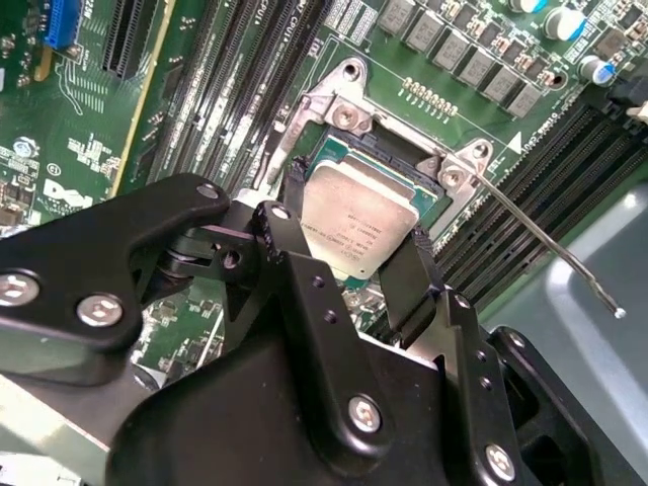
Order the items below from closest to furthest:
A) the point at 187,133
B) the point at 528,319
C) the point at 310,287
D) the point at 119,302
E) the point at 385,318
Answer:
the point at 119,302
the point at 310,287
the point at 187,133
the point at 528,319
the point at 385,318

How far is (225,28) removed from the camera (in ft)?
0.41

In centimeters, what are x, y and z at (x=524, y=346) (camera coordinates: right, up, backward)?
(5.7, -3.0, -11.2)

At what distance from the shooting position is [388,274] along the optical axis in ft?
0.50

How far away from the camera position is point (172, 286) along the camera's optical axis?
0.10 meters

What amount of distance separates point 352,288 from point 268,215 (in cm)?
6.8

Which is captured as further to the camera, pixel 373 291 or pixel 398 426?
pixel 373 291

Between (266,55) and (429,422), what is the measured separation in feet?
0.38

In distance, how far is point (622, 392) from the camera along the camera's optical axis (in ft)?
0.43

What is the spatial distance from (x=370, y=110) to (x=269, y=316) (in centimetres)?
8.0

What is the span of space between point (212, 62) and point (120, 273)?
0.09 meters

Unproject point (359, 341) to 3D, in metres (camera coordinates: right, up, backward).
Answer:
(0.007, -0.019, -0.077)

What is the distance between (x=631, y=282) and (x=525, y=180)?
0.176ft

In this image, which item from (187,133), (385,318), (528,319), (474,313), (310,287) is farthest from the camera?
(385,318)

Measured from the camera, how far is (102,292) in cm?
6.4

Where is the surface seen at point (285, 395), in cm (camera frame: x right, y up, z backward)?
(-0.6, -2.6, -6.7)

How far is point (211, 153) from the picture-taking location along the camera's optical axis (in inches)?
5.84

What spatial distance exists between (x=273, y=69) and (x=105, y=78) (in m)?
0.06

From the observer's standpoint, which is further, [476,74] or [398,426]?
[476,74]

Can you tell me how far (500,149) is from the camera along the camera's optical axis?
14.7 centimetres

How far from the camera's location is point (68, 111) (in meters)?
0.14

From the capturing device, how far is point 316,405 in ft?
0.21

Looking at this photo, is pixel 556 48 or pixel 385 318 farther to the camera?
pixel 385 318
